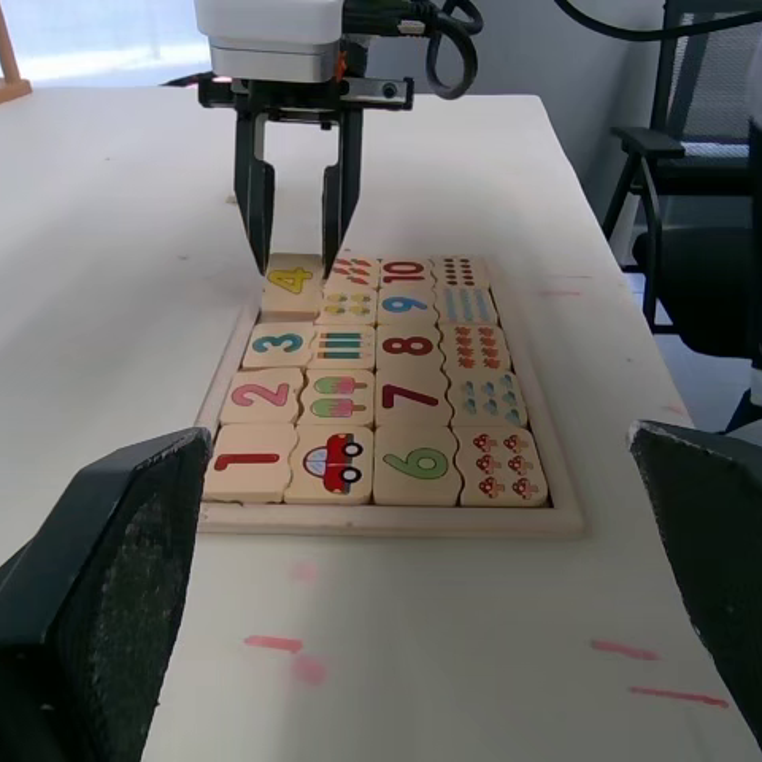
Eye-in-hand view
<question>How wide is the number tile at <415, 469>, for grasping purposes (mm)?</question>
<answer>26 millimeters</answer>
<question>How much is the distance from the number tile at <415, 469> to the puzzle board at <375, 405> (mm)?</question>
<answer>37 millimeters</answer>
